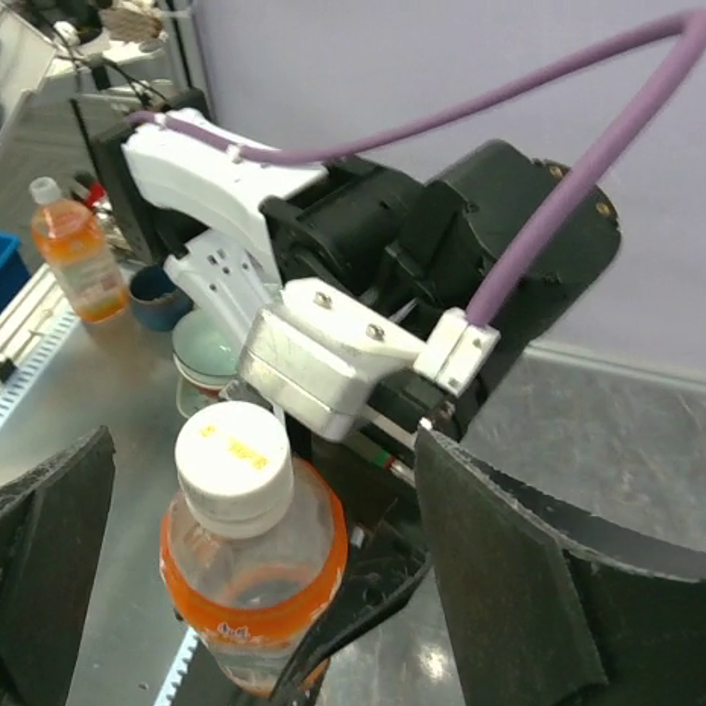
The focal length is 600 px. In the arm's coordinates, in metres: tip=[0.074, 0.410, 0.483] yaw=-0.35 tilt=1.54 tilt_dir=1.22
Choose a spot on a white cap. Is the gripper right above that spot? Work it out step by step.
White cap: at (233, 451)
Spot straight below the gripper: (264, 449)
Error right in the image ≈ -0.007 m
Error up in the image ≈ -0.001 m
Image right, in the arm's axes = (cos(yaw), sin(yaw)) = (cos(-0.35), sin(-0.35)) = (0.939, -0.343)
Image up, in the arm's axes = (-sin(yaw), cos(yaw)) = (0.343, 0.939)
Move = error right × image right + error up × image up = -0.007 × (0.939, -0.343) + (-0.001) × (0.343, 0.939) = (-0.007, 0.001) m
Target = tip + move = (0.074, 0.410) + (-0.007, 0.001) = (0.067, 0.411) m
Length of the move = √((-0.007)² + 0.001²) = 0.007 m
Lined up (within 0.02 m)? 0.007 < 0.02, so yes
